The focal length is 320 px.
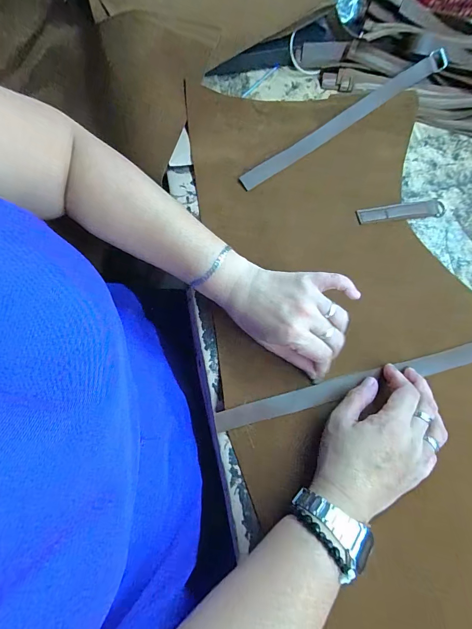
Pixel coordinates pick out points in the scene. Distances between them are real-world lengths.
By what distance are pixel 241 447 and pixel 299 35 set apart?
1.800 ft

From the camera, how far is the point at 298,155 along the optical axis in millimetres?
417

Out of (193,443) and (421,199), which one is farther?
(421,199)

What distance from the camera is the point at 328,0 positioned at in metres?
0.44

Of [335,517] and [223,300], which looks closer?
[335,517]

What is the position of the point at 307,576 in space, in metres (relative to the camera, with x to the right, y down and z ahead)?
(0.049, 0.178, 0.216)

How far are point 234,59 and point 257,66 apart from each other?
0.04 meters

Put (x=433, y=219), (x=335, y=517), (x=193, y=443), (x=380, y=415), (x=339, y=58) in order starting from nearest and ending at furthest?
1. (x=335, y=517)
2. (x=380, y=415)
3. (x=193, y=443)
4. (x=433, y=219)
5. (x=339, y=58)

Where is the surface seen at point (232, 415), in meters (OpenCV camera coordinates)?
(-0.003, 0.097, 0.304)

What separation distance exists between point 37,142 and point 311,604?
1.335ft

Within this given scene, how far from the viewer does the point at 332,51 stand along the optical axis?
0.45 metres

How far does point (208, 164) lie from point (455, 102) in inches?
14.09

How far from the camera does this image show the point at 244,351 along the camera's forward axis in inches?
13.13

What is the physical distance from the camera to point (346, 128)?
434 millimetres

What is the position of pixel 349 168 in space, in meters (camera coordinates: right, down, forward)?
(0.145, -0.187, 0.408)

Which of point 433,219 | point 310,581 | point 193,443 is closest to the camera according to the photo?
point 310,581

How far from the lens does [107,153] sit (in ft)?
0.98

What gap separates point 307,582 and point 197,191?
0.39 metres

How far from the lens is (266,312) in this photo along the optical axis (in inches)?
11.22

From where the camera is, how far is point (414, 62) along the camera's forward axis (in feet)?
1.43

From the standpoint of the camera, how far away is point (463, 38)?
1.451ft

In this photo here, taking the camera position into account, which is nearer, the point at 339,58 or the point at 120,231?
the point at 120,231

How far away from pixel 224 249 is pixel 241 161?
0.550ft
